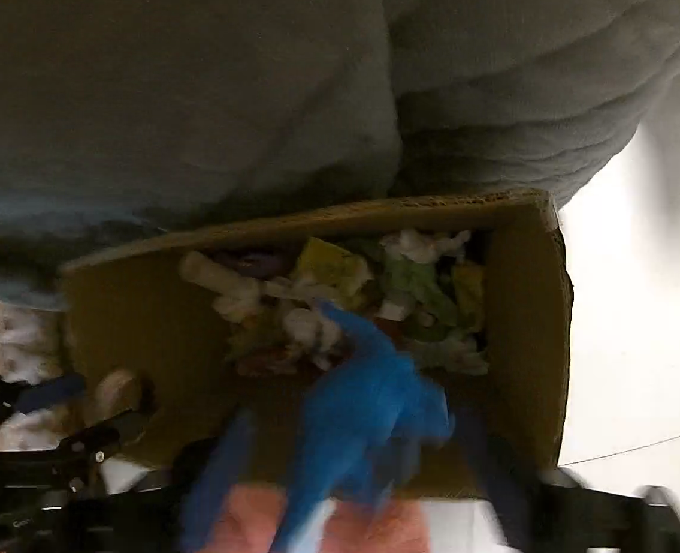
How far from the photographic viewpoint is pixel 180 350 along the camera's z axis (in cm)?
42.1

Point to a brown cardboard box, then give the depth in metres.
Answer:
(527, 319), 0.261 metres

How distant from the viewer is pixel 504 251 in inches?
12.55

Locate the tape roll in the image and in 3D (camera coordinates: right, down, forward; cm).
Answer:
[117,388], at (-22.2, 10.4, 30.4)

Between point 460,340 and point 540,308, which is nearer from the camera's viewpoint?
point 540,308

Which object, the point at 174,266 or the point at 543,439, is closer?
the point at 543,439

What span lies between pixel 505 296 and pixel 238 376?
0.382 meters

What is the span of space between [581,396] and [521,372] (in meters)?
0.336

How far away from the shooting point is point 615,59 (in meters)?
0.098

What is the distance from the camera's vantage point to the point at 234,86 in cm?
11.6

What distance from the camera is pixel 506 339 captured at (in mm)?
338

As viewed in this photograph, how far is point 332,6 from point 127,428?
202mm

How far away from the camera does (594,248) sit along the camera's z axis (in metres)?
0.485

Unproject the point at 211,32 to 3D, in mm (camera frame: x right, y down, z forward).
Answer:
(-37, -72, 85)

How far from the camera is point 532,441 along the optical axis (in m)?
0.233

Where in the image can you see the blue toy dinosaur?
(371, 409)

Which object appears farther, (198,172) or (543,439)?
(543,439)

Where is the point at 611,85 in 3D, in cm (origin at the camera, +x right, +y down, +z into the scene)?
(12.0, -9.2, 11.7)

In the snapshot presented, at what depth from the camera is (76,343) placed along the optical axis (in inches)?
10.61

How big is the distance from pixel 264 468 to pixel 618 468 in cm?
63.2
